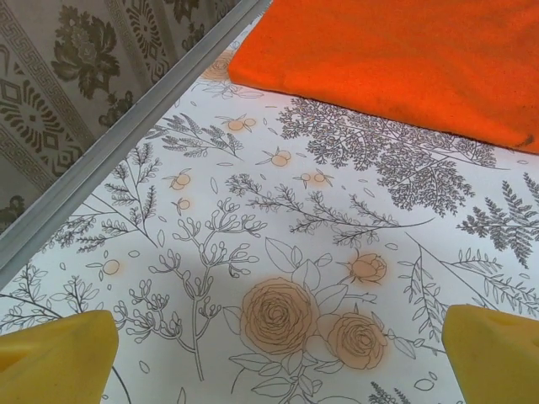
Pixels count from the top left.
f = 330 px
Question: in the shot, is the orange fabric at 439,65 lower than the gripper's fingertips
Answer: no

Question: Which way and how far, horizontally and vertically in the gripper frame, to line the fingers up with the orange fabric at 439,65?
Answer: right by 12.4 cm and up by 5.8 cm

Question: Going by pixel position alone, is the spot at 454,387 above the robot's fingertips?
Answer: no

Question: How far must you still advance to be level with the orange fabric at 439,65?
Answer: 19.9 cm

